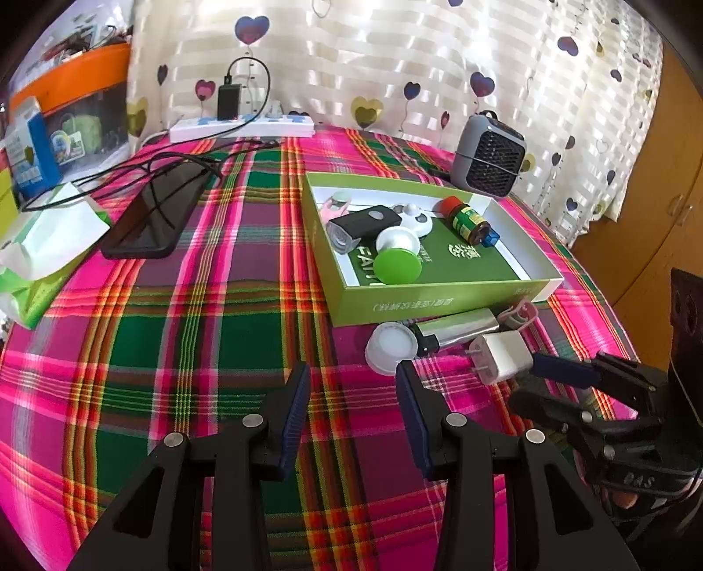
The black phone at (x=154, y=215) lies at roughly 185 millimeters from the camera.
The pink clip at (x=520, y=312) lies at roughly 198 millimeters from the camera.
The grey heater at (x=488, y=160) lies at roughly 325 millimeters from the camera.
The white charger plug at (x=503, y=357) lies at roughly 153 millimeters from the camera.
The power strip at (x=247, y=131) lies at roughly 360 millimeters from the camera.
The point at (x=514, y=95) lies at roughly 411 millimeters from the camera.
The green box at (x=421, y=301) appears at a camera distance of 163 millimeters.
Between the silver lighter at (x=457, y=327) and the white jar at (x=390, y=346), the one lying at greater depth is the silver lighter.
